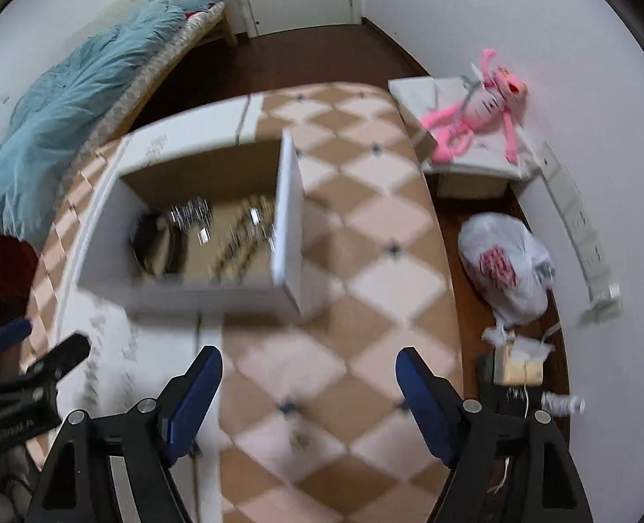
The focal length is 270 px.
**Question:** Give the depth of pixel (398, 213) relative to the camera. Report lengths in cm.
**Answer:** 23.0

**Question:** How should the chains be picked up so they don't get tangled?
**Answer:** Lift them slowly, one at a time

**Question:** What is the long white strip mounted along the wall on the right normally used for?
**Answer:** Plugging in electrical devices

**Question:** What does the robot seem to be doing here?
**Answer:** It seems to be sorting or packing chains and bands using an open box on a table.

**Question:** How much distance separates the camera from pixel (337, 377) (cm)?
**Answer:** 17.8

